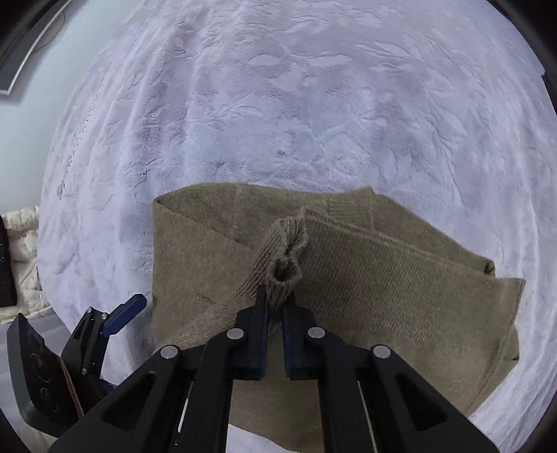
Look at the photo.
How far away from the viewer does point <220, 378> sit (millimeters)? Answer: Estimated at 60 millimeters.
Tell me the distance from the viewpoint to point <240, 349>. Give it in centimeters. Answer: Around 7.7 centimeters.
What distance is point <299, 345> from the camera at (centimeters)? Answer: Maybe 7.5 centimeters.
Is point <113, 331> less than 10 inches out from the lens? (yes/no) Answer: Yes
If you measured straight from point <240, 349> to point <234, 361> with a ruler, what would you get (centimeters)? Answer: Just about 0.6 centimeters.
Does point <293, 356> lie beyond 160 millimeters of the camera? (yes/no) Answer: No
